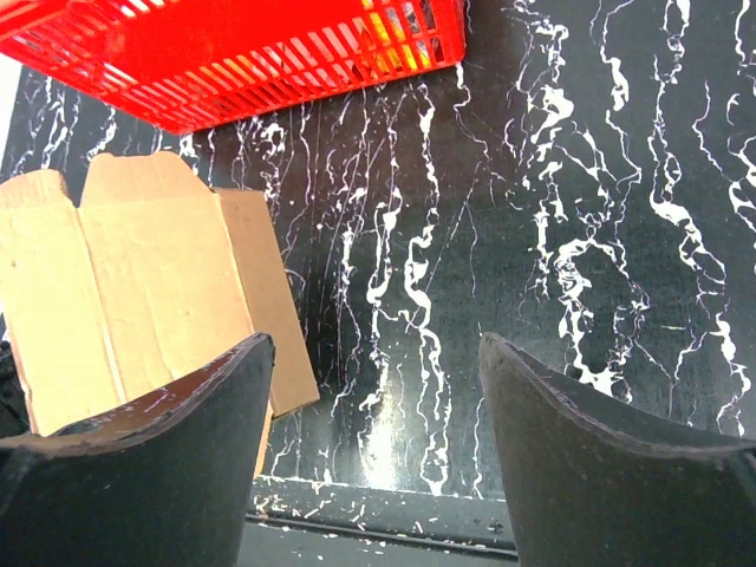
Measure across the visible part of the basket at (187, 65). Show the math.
Physical span ≈ 39.6 cm
Edge pixels: (30, 66), (444, 66)
Span in pixels = 444 - 30 = 414 px
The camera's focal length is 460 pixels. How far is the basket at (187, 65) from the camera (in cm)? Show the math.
Depth = focal length * physical span / span in pixels = 460 * 39.6 / 414 = 44.0 cm
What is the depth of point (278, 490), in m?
0.460
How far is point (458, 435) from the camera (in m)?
0.399
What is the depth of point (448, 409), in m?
0.407
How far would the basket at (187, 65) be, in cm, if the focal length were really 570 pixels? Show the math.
Depth = focal length * physical span / span in pixels = 570 * 39.6 / 414 = 54.5 cm
